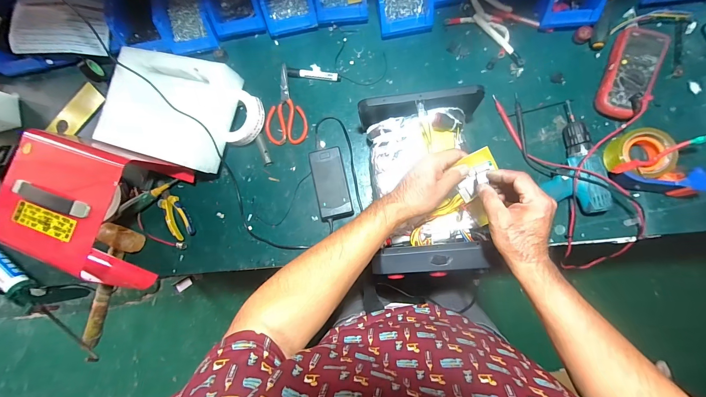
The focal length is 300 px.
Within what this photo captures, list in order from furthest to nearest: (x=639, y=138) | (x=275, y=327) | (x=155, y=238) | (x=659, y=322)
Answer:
(x=659, y=322) > (x=155, y=238) > (x=639, y=138) > (x=275, y=327)

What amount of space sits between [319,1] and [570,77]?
570 millimetres

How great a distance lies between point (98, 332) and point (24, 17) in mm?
779

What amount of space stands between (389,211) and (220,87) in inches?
19.69

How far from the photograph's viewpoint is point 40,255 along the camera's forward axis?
559mm

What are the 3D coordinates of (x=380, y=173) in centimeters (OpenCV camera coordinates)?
(5.4, -4.9, 58.8)

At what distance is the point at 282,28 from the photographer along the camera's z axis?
2.245ft

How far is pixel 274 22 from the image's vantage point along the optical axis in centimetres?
67.5

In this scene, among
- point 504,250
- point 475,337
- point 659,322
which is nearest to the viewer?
point 475,337

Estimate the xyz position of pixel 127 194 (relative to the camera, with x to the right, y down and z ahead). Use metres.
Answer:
(-0.545, -0.009, 0.727)

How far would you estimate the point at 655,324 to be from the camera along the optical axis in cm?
125.0

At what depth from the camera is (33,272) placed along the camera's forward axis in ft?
2.39

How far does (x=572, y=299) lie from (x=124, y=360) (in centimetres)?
183.7

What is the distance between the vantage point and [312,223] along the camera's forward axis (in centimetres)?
68.6

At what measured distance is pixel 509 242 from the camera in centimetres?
39.3

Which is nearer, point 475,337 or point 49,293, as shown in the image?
point 475,337

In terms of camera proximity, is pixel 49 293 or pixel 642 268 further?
pixel 642 268

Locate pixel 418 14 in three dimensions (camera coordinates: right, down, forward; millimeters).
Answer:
(143, -405, 659)

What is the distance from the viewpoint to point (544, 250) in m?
0.38

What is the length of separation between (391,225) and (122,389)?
1.77m

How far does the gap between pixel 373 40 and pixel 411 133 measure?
28.0cm

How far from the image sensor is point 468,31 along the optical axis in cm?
67.0

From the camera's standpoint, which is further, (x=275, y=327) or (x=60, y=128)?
(x=60, y=128)
